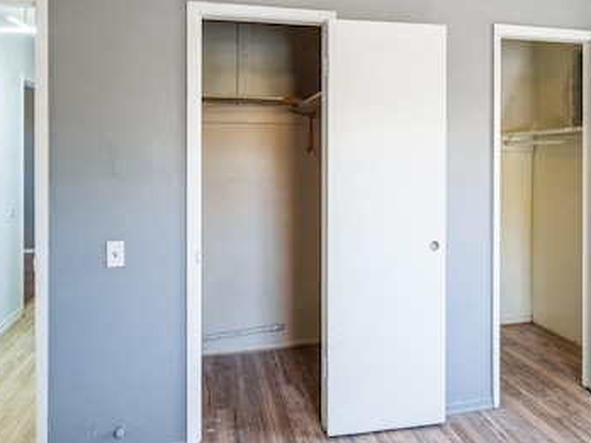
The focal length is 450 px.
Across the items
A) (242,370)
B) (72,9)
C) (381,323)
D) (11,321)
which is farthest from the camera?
(11,321)

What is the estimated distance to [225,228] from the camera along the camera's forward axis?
3.42 meters

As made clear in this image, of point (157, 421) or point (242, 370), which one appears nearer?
point (157, 421)

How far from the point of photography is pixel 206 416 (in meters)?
2.65

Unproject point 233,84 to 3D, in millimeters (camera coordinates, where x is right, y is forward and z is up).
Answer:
(-462, 3274, 1042)

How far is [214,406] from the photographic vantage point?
2.76 meters

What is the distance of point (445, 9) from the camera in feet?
7.85

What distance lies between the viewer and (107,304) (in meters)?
2.19

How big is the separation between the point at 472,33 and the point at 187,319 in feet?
7.16

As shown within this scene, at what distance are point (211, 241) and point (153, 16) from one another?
1.75 m

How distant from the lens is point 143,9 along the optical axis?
2061 mm

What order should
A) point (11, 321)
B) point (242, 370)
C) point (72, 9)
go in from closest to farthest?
1. point (72, 9)
2. point (242, 370)
3. point (11, 321)

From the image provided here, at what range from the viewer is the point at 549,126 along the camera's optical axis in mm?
3669

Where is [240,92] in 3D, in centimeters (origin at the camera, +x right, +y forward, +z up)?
(-41, 329, 98)

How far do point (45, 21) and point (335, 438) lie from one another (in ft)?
8.06

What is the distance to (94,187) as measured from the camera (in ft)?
6.95

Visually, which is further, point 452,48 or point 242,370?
point 242,370

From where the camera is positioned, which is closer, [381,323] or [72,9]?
[72,9]

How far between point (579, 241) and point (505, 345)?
0.99 metres

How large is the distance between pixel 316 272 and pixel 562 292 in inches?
79.4

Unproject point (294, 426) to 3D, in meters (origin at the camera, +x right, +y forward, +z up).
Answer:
(0.00, 2.54, -1.07)

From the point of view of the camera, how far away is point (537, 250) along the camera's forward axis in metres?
3.95

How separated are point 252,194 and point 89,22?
1.70 meters
